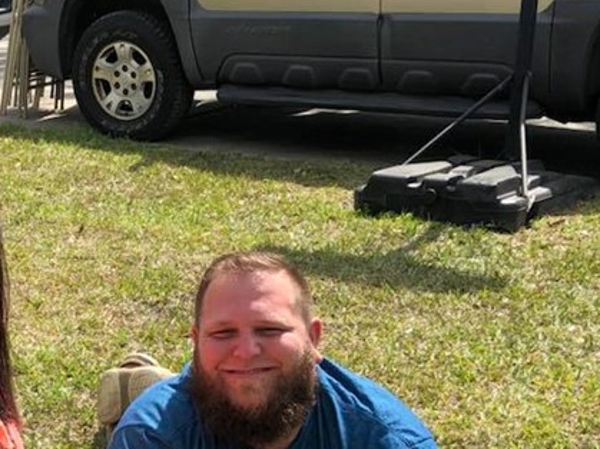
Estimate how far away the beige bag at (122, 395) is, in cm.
524.2
